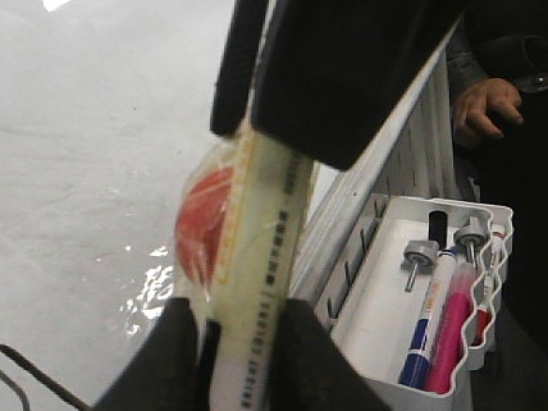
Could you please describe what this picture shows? A gripper holds a clear and red package over a shiny pale surface, beside a white tray of markers and small metal parts, with a person's hand in the background.
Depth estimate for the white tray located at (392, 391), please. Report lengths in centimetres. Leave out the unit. 41.6
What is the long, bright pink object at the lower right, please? A pink marker pen.
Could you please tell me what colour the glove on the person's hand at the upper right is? The person's hand is actually bare, with no glove on it.
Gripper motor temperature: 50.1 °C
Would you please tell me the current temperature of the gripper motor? The gripper motor temperature is 50.1 °C.
